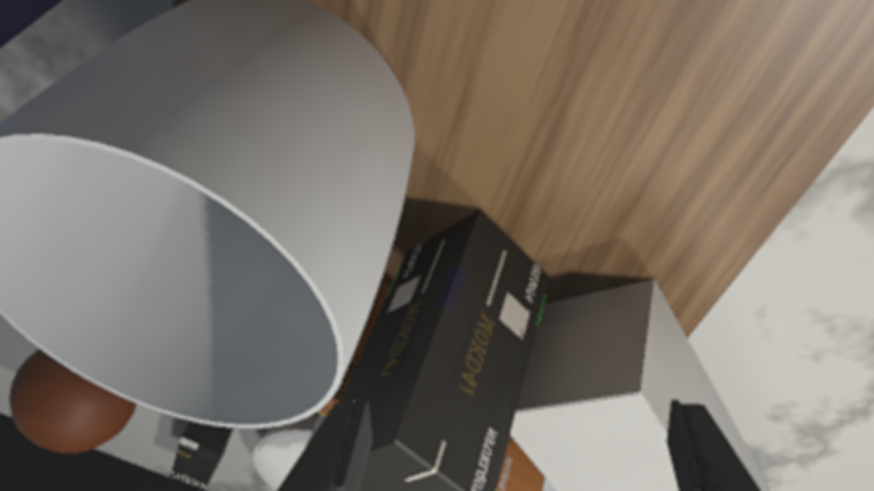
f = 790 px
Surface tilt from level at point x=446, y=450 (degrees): 90
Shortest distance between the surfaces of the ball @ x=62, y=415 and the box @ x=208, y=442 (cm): 3
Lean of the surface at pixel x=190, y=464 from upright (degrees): 90
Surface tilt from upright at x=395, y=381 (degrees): 0
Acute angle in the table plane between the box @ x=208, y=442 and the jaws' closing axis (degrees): 64
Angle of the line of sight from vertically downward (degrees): 46
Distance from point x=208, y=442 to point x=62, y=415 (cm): 9
